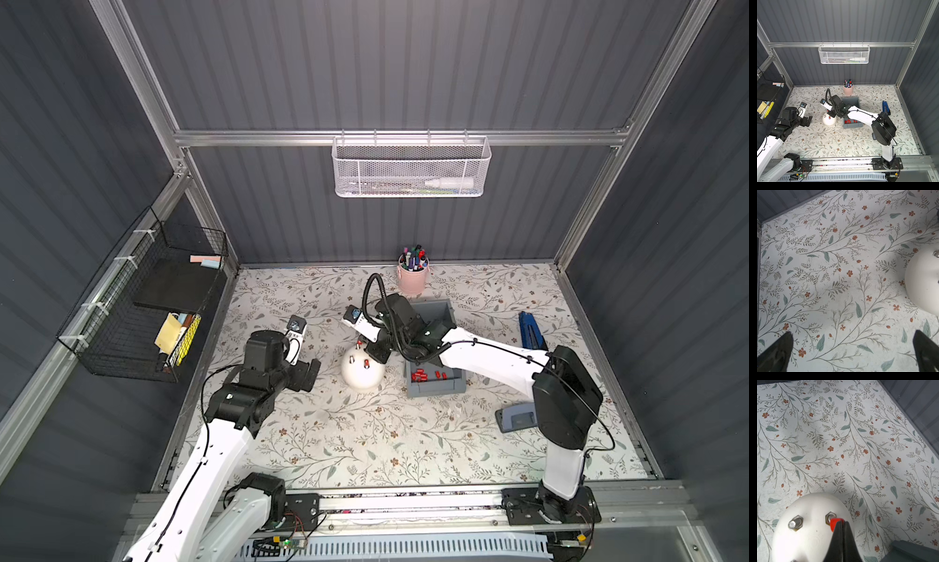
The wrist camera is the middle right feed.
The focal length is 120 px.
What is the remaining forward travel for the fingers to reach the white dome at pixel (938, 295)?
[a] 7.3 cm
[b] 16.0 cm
a
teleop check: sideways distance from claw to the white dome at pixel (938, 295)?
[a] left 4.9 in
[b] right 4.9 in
b
